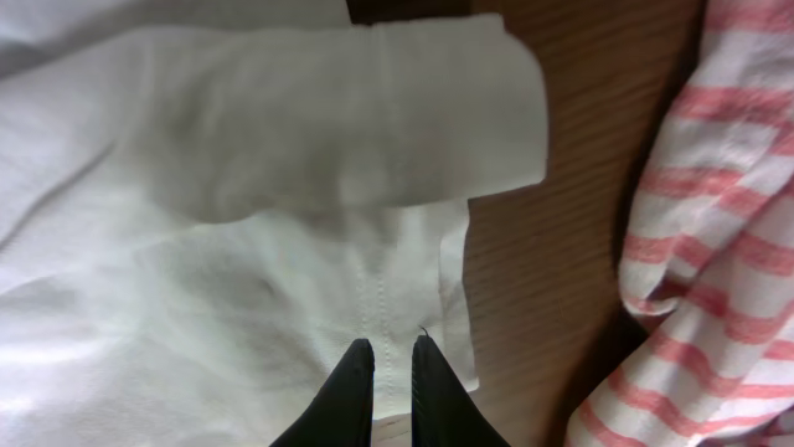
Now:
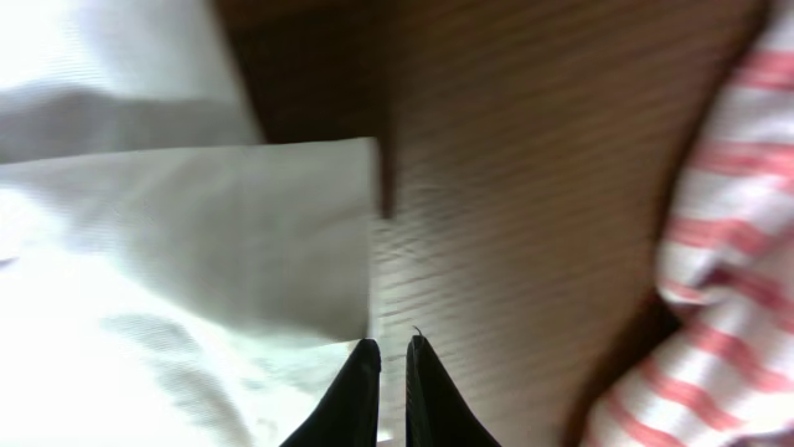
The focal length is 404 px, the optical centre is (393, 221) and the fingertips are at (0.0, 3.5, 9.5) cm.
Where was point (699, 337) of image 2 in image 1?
[660, 346]
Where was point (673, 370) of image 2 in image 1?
[637, 379]
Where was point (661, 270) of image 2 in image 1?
[623, 285]
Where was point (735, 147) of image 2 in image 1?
[676, 172]
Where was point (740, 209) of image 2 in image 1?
[686, 227]
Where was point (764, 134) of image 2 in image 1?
[700, 159]
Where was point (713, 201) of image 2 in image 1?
[663, 221]
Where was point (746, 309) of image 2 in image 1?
[699, 319]
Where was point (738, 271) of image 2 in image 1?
[690, 283]
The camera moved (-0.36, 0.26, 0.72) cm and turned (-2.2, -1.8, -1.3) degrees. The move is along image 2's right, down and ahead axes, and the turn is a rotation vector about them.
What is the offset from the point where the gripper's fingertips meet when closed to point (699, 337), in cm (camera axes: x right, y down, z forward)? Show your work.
Same point in image 1: (660, 346)
Lens distortion: small
With the camera's turn undone = (660, 346) rotated by (2.2, 1.8, 1.3) degrees = (673, 338)
Shift in x = 673 - 699 = -26 px
Pixels from centre = 673 - 393 = 280 px
Depth = (focal length * move right - pixels from centre * move ahead) / shift = (404 * (-0.36) - 280 * 0.72) / (-26) = (-145.44 - 201.6) / (-26) = -347.04 / (-26) = 13.3 cm
Right of the camera ~ 10.2 cm
Down from the camera ~ 3.9 cm
Offset = (right, down, depth) - fingertips = (10.2, 3.9, 13.3) - (0.0, 3.5, 9.5) = (10.2, 0.4, 3.8) cm
Would closing now pinch that exact spot? no
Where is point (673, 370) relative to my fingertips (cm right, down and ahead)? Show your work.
Same point in image 1: (637, 379)
Lens distortion: small
With the camera's turn undone = (637, 379) rotated by (2.2, 1.8, 1.3) degrees = (647, 370)
Shift in x = 647 - 673 = -26 px
Pixels from centre = 647 - 393 = 254 px
Depth = (focal length * move right - pixels from centre * move ahead) / shift = (404 * (-0.36) - 254 * 0.72) / (-26) = (-145.44 - 182.88) / (-26) = -328.32 / (-26) = 12.6 cm
Right of the camera = (x - centre x) * depth / focal length = (673 - 393) * 12.6 / 404 = 8.7 cm
Down from the camera = (y - centre y) * depth / focal length = (370 - 221) * 12.6 / 404 = 4.6 cm
Offset = (right, down, depth) - fingertips = (8.7, 4.6, 12.6) - (0.0, 3.5, 9.5) = (8.7, 1.1, 3.1) cm
Would closing now pinch that exact spot? no
